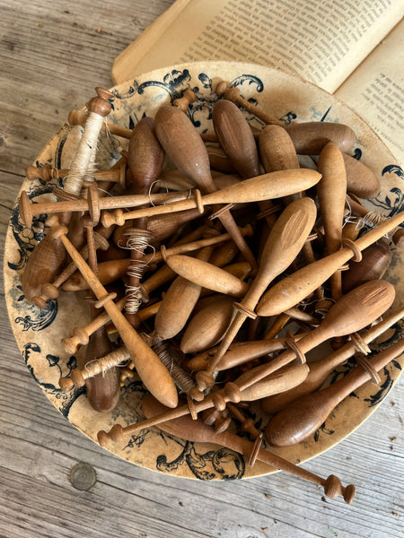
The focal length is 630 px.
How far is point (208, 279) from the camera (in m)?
0.324
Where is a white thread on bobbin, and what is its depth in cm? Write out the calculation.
Pixel: (83, 154)
Endpoints: (70, 193), (97, 114)
Size in pixels = sqrt((97 - 70)**2 + (193 - 114)**2) = 83 px
Real size ~ 4.6 cm
Distance from the camera = focal length * real size / size in pixels = 630 * 4.6 / 83 = 34.9 cm
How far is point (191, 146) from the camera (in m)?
0.334
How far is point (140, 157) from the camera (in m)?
0.342
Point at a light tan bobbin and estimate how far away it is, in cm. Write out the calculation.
Pixel: (230, 195)
Endpoints: (102, 221), (320, 176)
Size in pixels = sqrt((320 - 102)**2 + (221 - 176)**2) = 223 px
Real size ~ 11.5 cm
Distance from the camera = focal length * real size / size in pixels = 630 * 11.5 / 223 = 32.5 cm
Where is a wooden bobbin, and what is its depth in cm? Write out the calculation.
Pixel: (256, 449)
Endpoints: (250, 466), (261, 431)
Size in pixels = sqrt((261 - 250)**2 + (466 - 431)**2) = 37 px
Real size ~ 2.0 cm
Distance from the camera = focal length * real size / size in pixels = 630 * 2.0 / 37 = 34.1 cm
